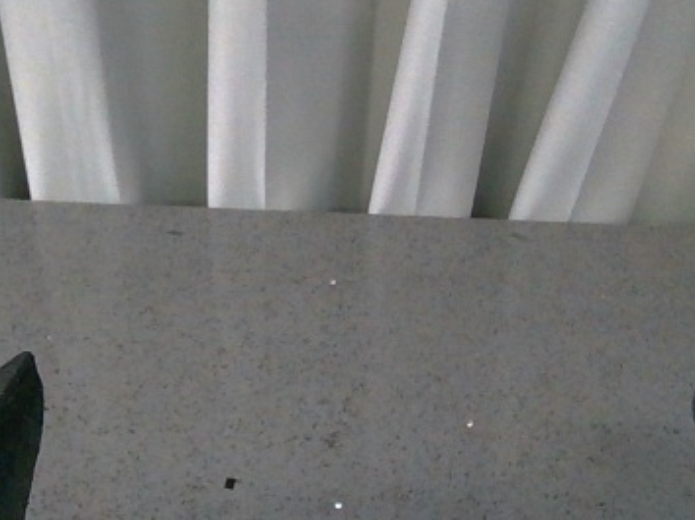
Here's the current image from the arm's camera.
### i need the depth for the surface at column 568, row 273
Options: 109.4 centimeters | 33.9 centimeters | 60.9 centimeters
60.9 centimeters

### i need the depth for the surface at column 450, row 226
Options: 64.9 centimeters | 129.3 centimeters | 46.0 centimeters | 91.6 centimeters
64.9 centimeters

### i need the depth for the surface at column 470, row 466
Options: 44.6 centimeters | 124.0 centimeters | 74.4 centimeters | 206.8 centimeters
44.6 centimeters

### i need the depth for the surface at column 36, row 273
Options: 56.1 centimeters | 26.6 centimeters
56.1 centimeters

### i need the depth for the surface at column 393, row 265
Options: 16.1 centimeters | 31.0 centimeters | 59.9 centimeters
59.9 centimeters

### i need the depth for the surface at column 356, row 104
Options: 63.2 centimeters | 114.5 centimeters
63.2 centimeters

